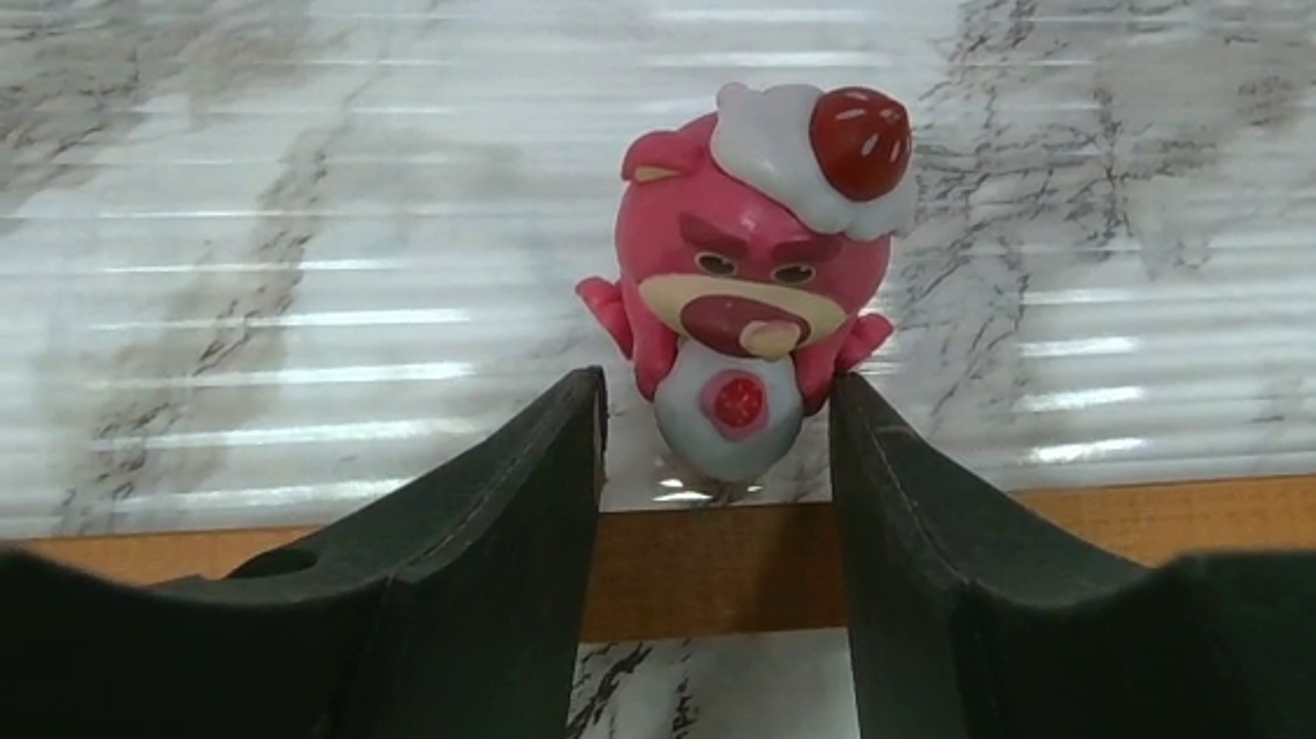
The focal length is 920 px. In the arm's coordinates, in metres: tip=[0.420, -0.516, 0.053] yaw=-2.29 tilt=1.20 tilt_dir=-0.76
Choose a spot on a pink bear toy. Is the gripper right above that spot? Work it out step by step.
Pink bear toy: pixel (765, 209)
Going straight down, the gripper lands at: (715, 395)
Gap right in the image: about 0.002 m
Gap up in the image: about 0.013 m
Image right, in the arm's axes = (cos(yaw), sin(yaw)) = (cos(-2.29), sin(-2.29)) = (-0.659, -0.752)
Image up, in the arm's axes = (-sin(yaw), cos(yaw)) = (0.752, -0.659)
Move = gap right * image right + gap up * image up = 0.002 * (-0.659, -0.752) + 0.013 * (0.752, -0.659) = (0.008, -0.010) m
New position = tip + move = (0.420, -0.516) + (0.008, -0.010) = (0.428, -0.526) m
Length of the move = sqrt(0.008^2 + (-0.010)^2) = 0.013 m
Lined up (within 0.02 m)? 0.013 < 0.02, so yes
